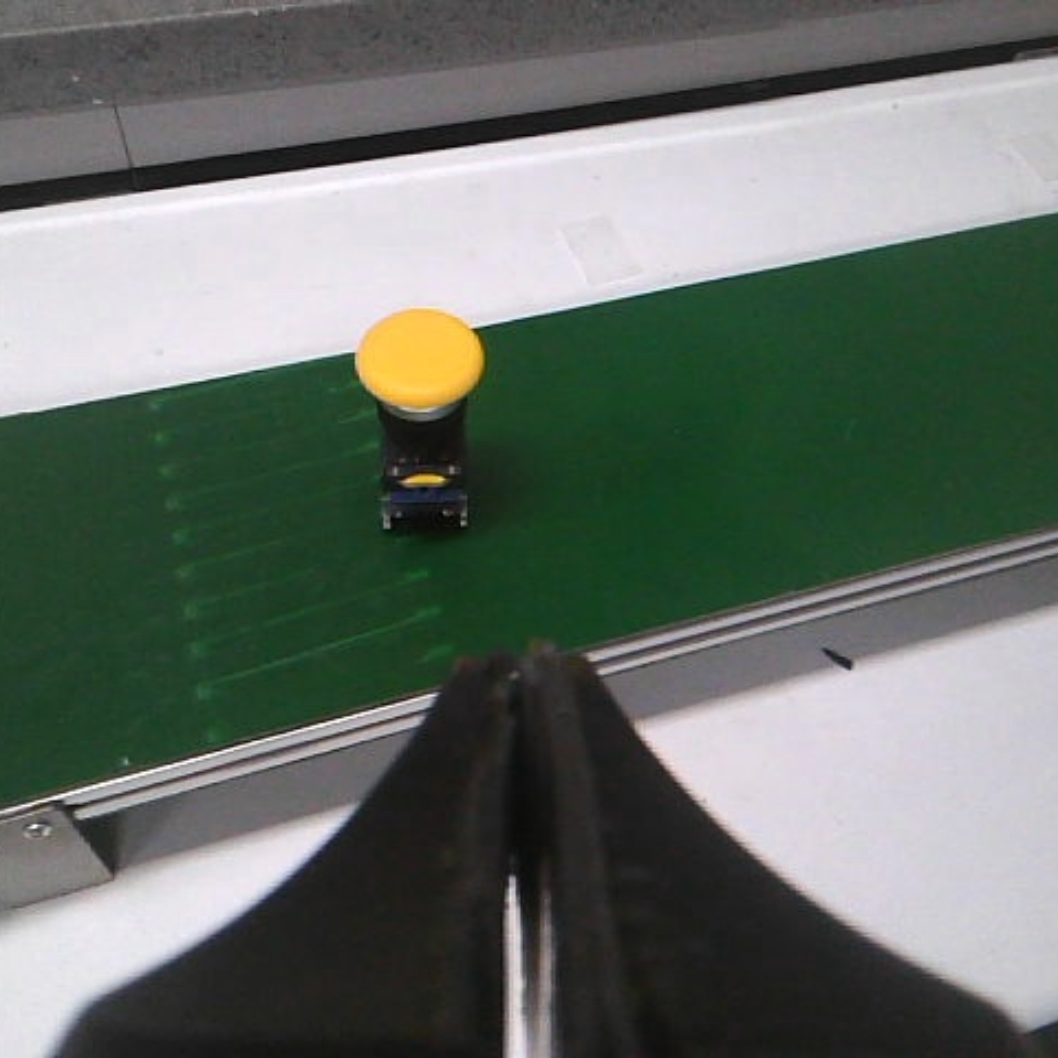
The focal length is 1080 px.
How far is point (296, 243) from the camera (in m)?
0.556
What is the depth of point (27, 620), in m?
0.346
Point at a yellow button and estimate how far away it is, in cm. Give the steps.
Location: (419, 362)
Edge pixels: (355, 359), (483, 359)
Span in the image = 483 − 355 = 128 px
True span ≈ 3.7 cm
Distance from the camera = focal length × true span / span in the image = 1080 × 3.7 / 128 = 31.2 cm
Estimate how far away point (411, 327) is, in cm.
31.9
